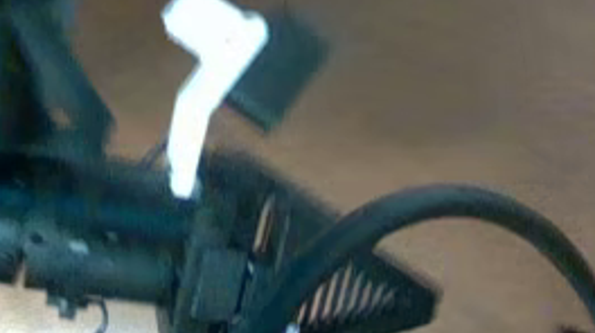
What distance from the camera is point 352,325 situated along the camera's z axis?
26.7 cm

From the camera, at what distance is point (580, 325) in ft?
1.310

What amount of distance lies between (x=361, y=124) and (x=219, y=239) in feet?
1.021

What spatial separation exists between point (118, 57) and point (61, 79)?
1.745ft

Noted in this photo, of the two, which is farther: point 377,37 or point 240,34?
point 377,37

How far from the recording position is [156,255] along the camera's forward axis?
0.253 meters

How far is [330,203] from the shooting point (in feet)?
1.705

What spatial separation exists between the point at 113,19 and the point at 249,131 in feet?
0.916

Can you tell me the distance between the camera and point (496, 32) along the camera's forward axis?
510 mm

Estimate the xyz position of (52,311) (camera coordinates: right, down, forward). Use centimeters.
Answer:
(-21.7, 12.9, 62.6)

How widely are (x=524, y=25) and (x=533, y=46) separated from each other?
0.060 feet

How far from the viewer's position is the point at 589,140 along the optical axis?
1.450 feet

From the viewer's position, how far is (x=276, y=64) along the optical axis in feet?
0.868

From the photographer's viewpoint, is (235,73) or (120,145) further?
(120,145)

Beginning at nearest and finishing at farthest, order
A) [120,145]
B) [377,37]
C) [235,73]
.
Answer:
[235,73] < [377,37] < [120,145]

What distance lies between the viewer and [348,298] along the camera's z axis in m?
0.267

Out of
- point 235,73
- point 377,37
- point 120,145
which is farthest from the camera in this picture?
point 120,145

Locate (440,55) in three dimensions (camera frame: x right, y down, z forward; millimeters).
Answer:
(98, -78, 528)

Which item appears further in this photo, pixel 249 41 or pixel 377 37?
pixel 377 37

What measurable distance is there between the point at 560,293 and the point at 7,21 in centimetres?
32.4

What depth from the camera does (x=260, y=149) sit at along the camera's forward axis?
57.9 cm

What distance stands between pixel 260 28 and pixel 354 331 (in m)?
0.115

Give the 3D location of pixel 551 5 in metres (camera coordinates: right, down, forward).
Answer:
(0.163, -0.104, 0.497)
